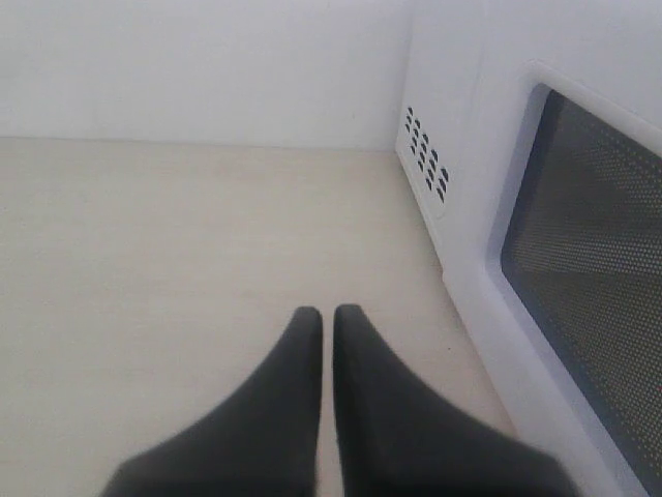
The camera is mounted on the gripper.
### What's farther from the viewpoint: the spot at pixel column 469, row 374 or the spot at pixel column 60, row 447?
spot at pixel column 469, row 374

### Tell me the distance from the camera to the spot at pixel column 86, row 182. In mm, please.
542

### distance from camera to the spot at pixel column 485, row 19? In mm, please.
373

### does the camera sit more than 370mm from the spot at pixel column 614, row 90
No.

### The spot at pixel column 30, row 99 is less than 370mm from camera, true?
No.

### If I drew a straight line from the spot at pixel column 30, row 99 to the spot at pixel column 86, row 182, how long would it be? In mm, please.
149

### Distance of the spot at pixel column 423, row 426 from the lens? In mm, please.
67

